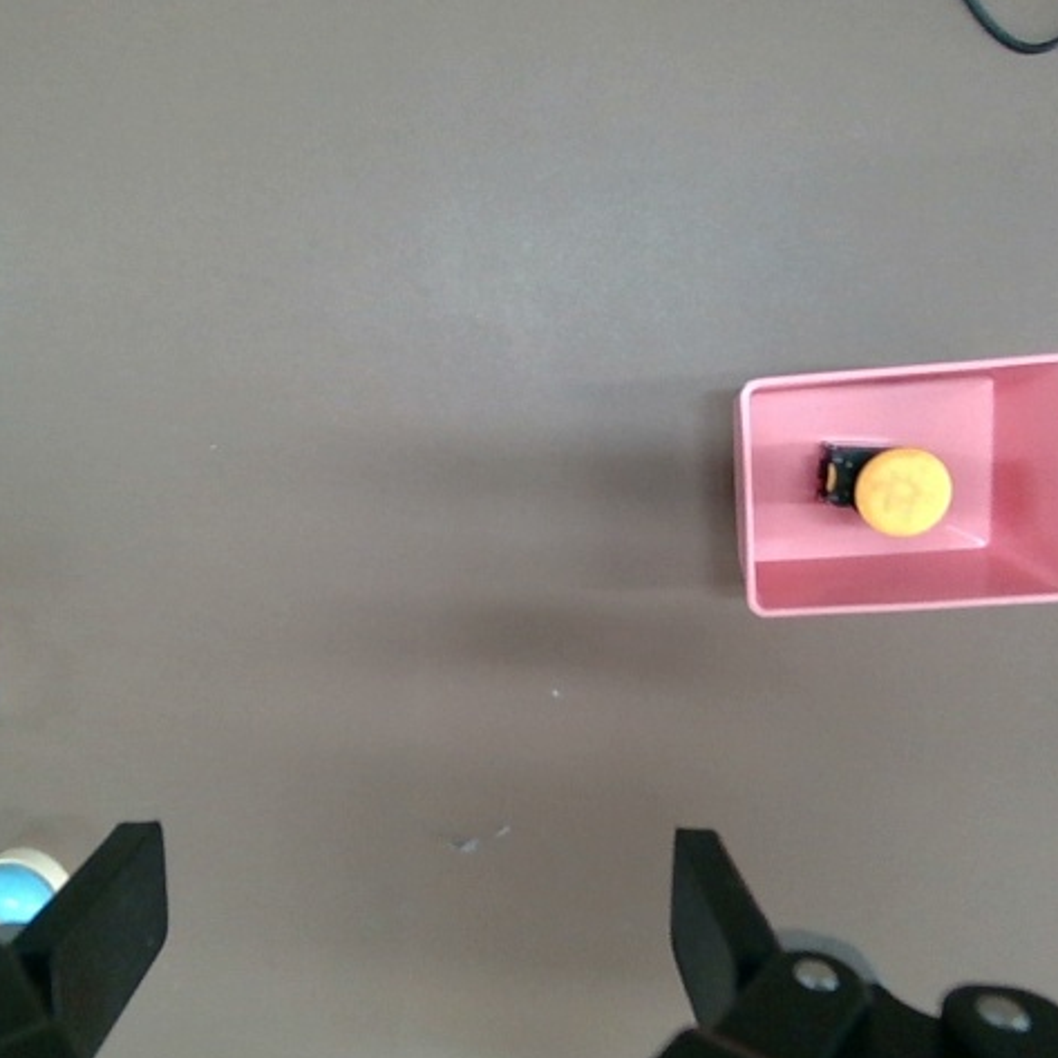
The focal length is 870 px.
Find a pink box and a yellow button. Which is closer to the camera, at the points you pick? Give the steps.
Pink box: pixel (1003, 421), depth ~ 42.7 cm
Yellow button: pixel (904, 486), depth ~ 37.2 cm
Depths: 37.2 < 42.7
Answer: yellow button
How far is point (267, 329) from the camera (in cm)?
47.1
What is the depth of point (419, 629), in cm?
49.6
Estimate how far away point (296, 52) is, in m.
0.44
